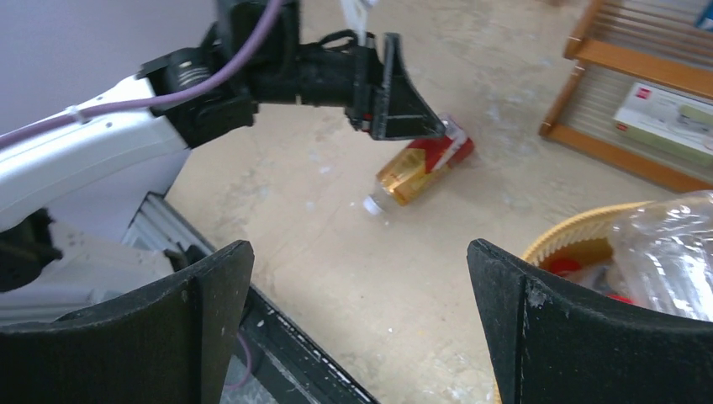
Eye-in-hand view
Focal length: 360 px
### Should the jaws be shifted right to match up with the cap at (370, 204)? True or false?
true

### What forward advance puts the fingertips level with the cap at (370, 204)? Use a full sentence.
The remaining forward travel before the fingers are even with the cap at (370, 204) is 27.3cm.

